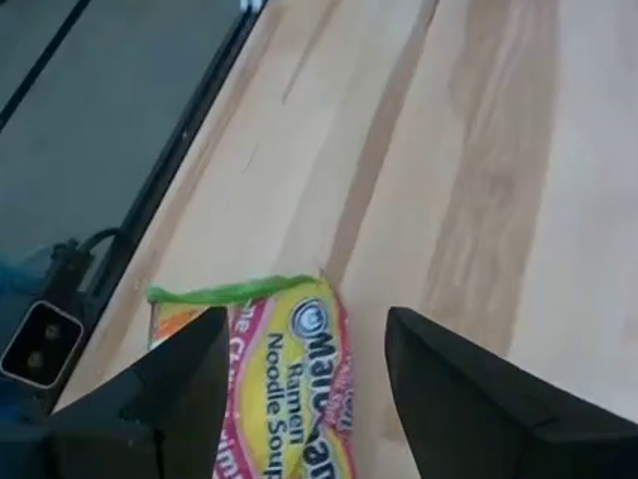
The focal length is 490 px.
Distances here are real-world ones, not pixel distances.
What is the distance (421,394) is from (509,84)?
29.1 cm

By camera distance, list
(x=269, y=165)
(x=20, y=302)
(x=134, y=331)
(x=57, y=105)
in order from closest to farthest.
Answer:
(x=20, y=302), (x=134, y=331), (x=269, y=165), (x=57, y=105)

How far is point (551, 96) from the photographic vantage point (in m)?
0.318

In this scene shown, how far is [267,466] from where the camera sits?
204mm

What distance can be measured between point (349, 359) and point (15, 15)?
251.0cm

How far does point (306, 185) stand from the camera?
1.051 ft

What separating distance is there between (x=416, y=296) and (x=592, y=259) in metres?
0.089

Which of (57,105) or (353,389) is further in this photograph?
(57,105)

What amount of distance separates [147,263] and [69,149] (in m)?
1.321

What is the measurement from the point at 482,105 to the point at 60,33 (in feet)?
6.689

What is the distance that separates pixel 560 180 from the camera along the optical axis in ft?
0.948

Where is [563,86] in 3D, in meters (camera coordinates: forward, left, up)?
(0.320, -0.151, 0.095)

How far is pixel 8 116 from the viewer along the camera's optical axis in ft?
5.419

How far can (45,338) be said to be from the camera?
0.259m

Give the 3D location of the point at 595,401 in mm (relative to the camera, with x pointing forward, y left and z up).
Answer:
(232, -124, -74)

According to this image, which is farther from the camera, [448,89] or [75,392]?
[448,89]

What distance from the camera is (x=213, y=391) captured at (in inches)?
3.36

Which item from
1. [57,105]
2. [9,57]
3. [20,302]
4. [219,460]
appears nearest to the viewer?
[219,460]

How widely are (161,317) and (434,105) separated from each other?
221 millimetres

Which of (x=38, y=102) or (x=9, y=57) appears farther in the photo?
(x=9, y=57)

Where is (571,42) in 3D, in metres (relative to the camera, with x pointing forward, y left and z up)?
(0.336, -0.163, 0.128)

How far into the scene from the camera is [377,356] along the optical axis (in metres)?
0.259

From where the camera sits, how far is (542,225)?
278 millimetres
